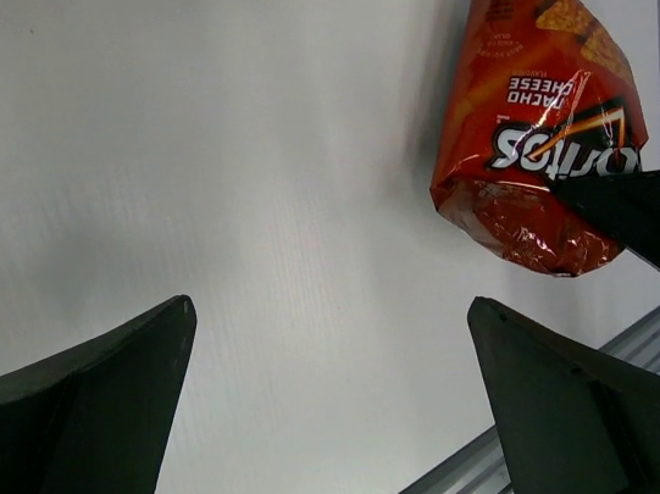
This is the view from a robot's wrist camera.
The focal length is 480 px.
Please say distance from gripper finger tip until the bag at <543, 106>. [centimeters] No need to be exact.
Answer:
About 20 cm.
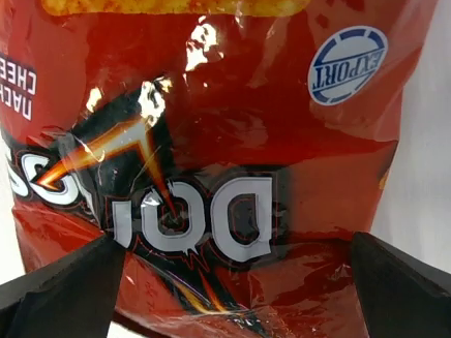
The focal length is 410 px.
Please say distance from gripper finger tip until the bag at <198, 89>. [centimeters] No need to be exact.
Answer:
About 6 cm.
